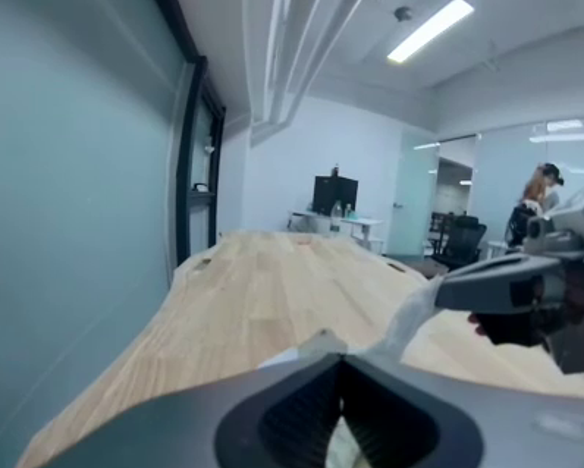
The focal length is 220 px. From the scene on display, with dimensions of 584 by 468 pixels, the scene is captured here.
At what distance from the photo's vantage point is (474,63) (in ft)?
7.537

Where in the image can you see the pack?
(342, 456)

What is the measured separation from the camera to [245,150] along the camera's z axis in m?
2.282

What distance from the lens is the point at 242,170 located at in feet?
7.570

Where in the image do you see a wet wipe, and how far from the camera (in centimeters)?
(411, 313), 15.0 centimeters

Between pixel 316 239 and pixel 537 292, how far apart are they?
3.745 ft

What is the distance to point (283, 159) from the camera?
341.2 centimetres

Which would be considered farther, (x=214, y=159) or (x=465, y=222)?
(x=465, y=222)

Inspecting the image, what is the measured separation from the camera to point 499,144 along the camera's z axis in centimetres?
226.2

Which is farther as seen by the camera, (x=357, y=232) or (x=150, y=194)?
(x=357, y=232)

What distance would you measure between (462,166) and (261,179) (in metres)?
3.709

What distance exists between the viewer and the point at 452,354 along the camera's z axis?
27.4cm

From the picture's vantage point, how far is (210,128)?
83.13 inches

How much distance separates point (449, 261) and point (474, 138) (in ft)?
8.177

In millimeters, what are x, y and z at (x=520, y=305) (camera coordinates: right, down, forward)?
(164, 52, 104)

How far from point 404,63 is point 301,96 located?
238.3 cm

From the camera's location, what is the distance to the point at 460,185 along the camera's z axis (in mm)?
3483

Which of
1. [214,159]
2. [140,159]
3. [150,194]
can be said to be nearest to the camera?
[140,159]

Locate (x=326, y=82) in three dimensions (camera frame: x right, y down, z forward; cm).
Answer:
(47.6, -252.1, 328.5)
